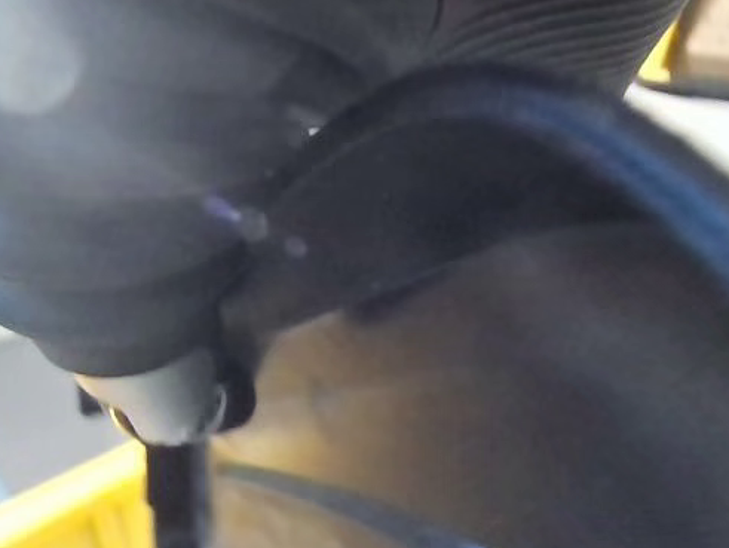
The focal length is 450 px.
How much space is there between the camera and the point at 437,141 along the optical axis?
8.9cm

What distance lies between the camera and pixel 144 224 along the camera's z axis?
0.097m

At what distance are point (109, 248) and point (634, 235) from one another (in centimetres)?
12.0

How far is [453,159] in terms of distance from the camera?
0.089 metres

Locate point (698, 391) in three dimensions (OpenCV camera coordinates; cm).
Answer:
(7.7, 2.7, 9.8)

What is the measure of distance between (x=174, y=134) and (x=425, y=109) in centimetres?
4.7

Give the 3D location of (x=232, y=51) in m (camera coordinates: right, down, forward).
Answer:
(-0.022, -0.037, 0.079)

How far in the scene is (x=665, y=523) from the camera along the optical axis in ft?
0.304

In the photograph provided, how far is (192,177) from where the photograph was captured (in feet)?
0.298

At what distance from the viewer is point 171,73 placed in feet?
0.263

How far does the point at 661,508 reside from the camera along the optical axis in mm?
94

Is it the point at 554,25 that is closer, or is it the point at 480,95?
the point at 480,95

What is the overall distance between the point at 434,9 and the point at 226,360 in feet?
0.337

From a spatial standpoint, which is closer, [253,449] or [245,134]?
[245,134]

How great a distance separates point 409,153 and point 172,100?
44 mm

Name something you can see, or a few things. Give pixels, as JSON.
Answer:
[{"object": "housing", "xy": [570, 376]}]

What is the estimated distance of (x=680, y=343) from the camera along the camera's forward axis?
101mm

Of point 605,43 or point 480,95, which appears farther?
point 605,43
